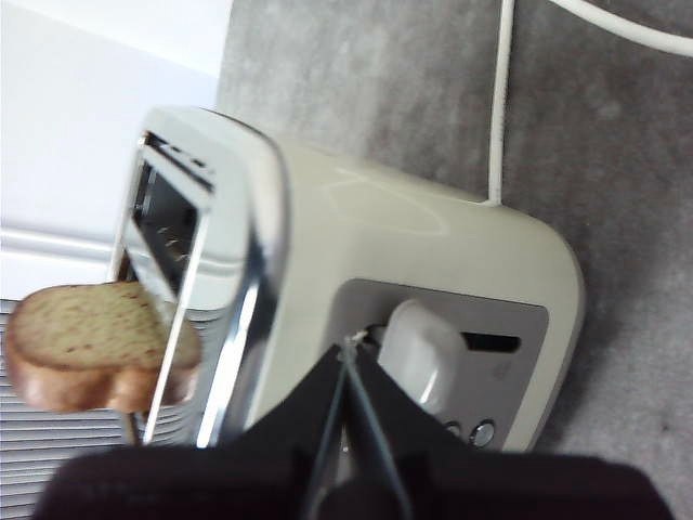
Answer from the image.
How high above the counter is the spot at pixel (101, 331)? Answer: About 20.3cm.
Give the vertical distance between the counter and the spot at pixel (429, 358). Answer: About 13.8cm.
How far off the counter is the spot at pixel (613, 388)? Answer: About 0.0cm.
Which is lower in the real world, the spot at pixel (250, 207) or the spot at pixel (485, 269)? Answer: The spot at pixel (485, 269).
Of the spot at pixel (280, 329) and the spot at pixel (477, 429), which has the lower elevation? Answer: The spot at pixel (477, 429).
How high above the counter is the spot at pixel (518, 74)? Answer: About 0.0cm.
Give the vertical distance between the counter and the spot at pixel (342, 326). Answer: About 14.8cm.
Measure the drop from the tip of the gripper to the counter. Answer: About 15.7cm.
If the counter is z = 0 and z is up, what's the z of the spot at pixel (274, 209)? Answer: About 17.5cm.
